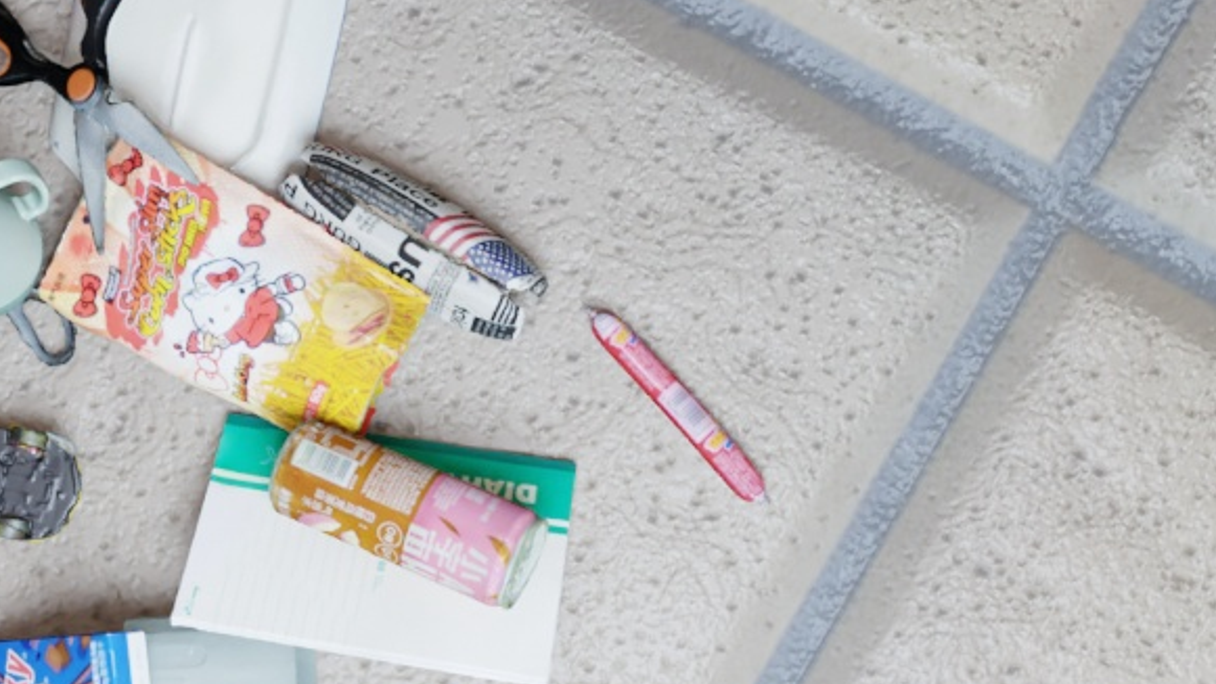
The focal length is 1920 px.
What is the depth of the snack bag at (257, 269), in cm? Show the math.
Edges: (71, 214), (391, 380)
Real size ≈ 20.6 cm
Size in pixels = √((391 - 71)² + (380 - 214)²) = 360 px
Distance = focal length · real size / size in pixels = 1920 · 20.6 / 360 = 109.9 cm
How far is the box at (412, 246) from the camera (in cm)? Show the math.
Edges: (299, 157), (524, 322)
Real size ≈ 15.9 cm
Size in pixels = √((524 - 299)² + (322 - 157)²) = 279 px
Distance = focal length · real size / size in pixels = 1920 · 15.9 / 279 = 109.4 cm
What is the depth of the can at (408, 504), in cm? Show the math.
Edges: (278, 458), (533, 567)
Real size ≈ 15.2 cm
Size in pixels = √((533 - 278)² + (567 - 458)²) = 277 px
Distance = focal length · real size / size in pixels = 1920 · 15.2 / 277 = 105.4 cm
